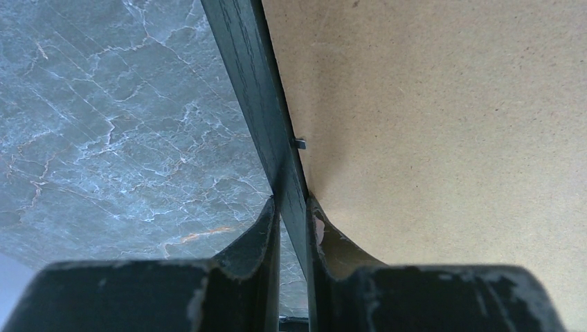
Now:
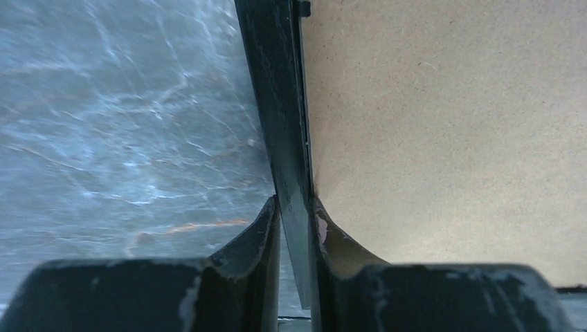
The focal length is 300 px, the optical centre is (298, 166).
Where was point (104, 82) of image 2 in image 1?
[73, 137]
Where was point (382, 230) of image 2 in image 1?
[353, 226]
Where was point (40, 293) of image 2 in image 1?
on the gripper
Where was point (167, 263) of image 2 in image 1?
on the gripper
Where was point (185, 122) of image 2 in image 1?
[132, 153]
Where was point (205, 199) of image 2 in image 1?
[187, 212]
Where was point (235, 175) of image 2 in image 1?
[192, 189]
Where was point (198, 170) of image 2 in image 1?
[166, 189]
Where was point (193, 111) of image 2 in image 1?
[131, 144]
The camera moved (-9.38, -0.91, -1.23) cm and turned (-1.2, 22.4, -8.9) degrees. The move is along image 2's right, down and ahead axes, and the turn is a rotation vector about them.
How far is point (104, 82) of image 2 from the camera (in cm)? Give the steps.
In image 1: (73, 137)
Lens distortion: small
Corrected for the turn = (73, 137) rotated by (1.2, -22.4, 8.9) degrees = (-193, 46)
Shift in x = -193 − 104 = -297 px
Pixels from centre = -193 − 298 = -491 px
Depth = (focal length × move right − pixels from centre × move ahead) / shift = (300 × (-9.38) − (-491) × (-1.23)) / (-297) = (-2814 − 603.93) / (-297) = -3417.93 / (-297) = 11.5 cm
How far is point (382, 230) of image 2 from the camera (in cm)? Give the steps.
In image 1: (353, 226)
Lens distortion: small
Corrected for the turn = (353, 226) rotated by (1.2, -22.4, 8.9) degrees = (225, 219)
Shift in x = 225 − 382 = -157 px
Pixels from centre = 225 − 298 = -73 px
Depth = (focal length × move right − pixels from centre × move ahead) / shift = (300 × (-9.38) − (-73) × (-1.23)) / (-157) = (-2814 − 89.79) / (-157) = -2903.79 / (-157) = 18.5 cm
